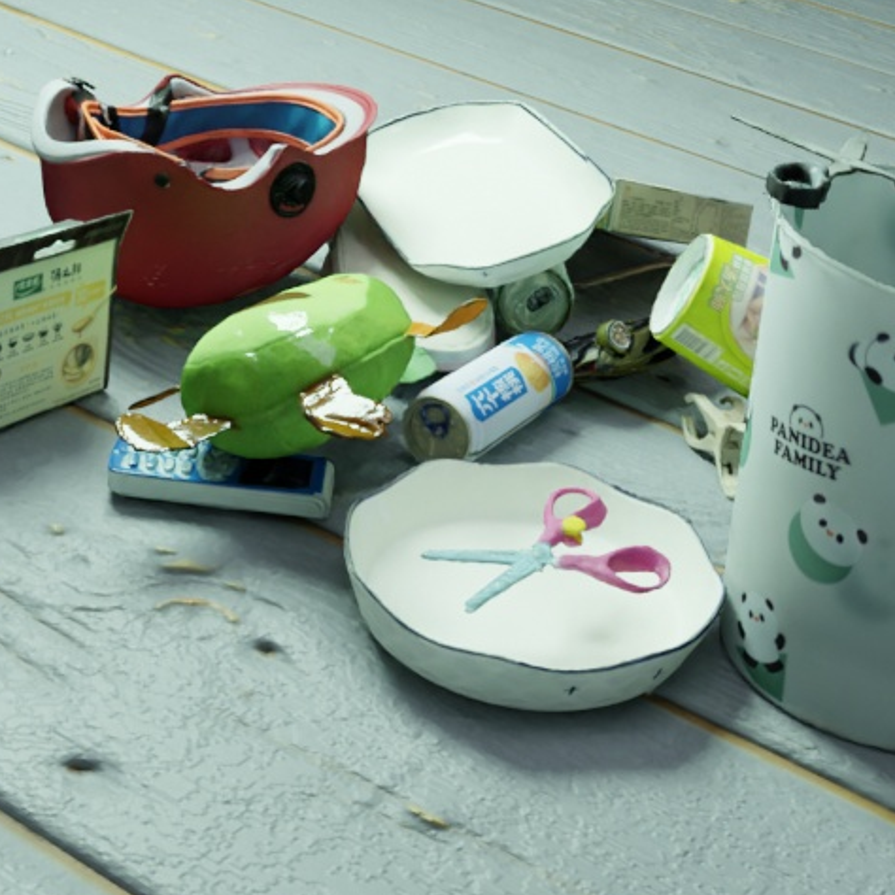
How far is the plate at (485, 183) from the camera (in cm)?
126.3
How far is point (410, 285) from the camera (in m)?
1.224
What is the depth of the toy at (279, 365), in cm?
100.9
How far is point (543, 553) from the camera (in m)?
0.886
